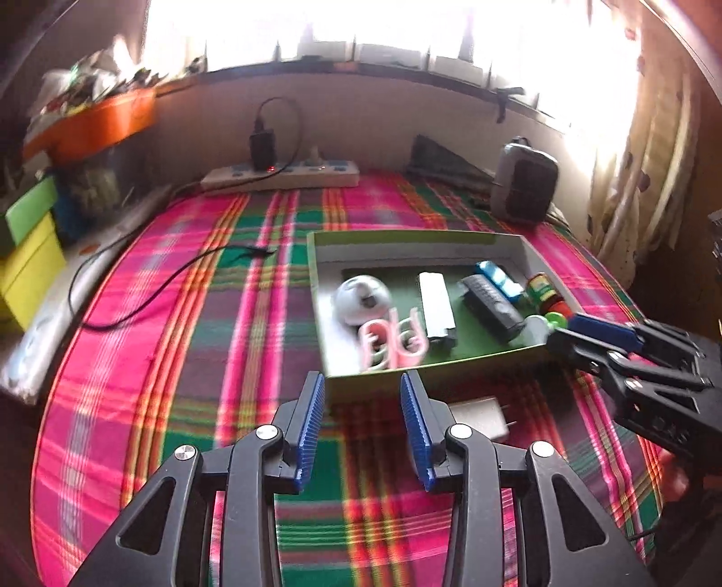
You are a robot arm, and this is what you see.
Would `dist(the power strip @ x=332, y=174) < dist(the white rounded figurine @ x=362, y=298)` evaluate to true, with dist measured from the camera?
no
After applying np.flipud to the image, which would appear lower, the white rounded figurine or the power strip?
the power strip
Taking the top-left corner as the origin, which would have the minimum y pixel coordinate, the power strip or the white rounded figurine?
the power strip
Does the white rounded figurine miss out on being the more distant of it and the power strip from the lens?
yes
